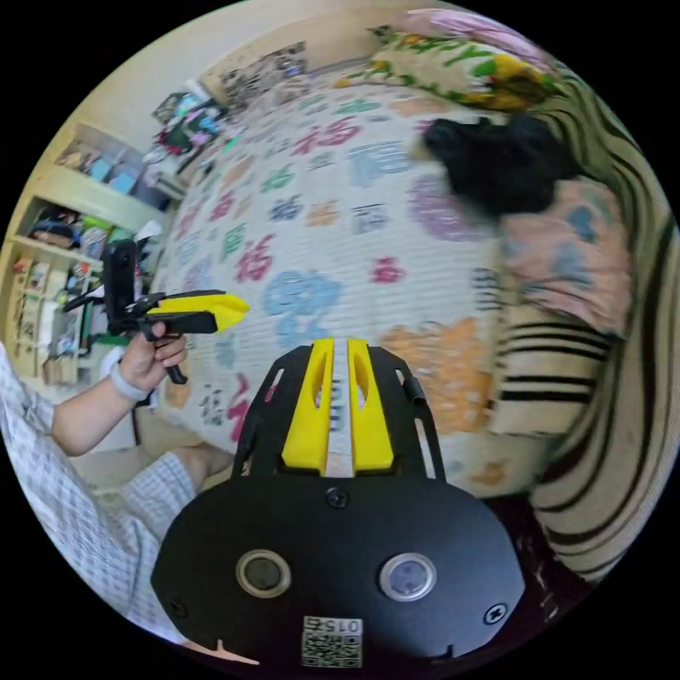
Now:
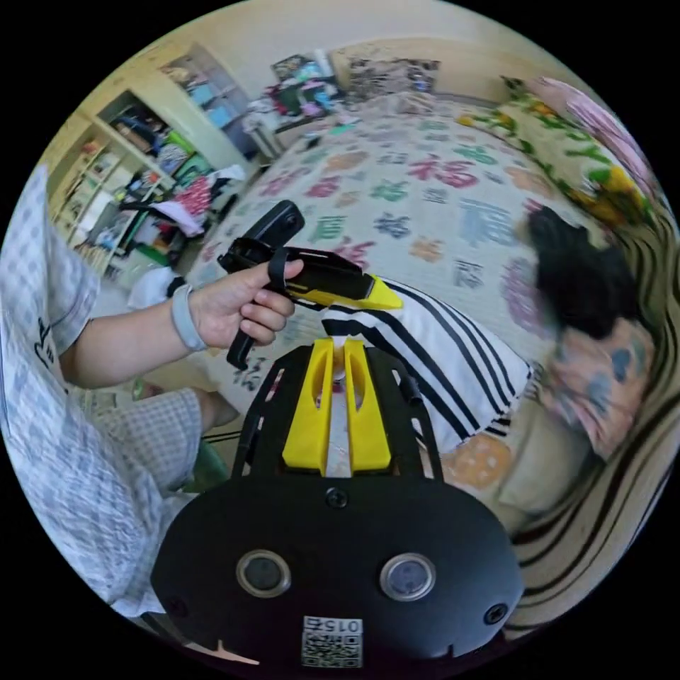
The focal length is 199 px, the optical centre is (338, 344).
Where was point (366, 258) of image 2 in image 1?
[269, 252]
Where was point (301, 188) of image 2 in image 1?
[205, 215]
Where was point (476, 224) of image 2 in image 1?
[367, 167]
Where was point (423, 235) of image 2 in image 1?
[315, 203]
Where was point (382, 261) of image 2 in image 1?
[283, 247]
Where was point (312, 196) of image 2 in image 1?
[216, 219]
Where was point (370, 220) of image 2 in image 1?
[265, 215]
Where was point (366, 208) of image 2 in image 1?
[259, 205]
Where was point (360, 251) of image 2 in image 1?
[262, 248]
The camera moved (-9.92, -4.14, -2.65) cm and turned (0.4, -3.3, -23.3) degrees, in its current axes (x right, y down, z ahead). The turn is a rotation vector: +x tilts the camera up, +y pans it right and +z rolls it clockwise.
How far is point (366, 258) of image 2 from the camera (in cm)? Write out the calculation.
Match in image 1: (269, 252)
Lens distortion: too large to triangulate
Estimated depth ≈ 42.0 cm
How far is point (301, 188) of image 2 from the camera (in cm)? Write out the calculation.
Match in image 1: (205, 215)
Lens distortion: too large to triangulate
Estimated depth ≈ 61.9 cm
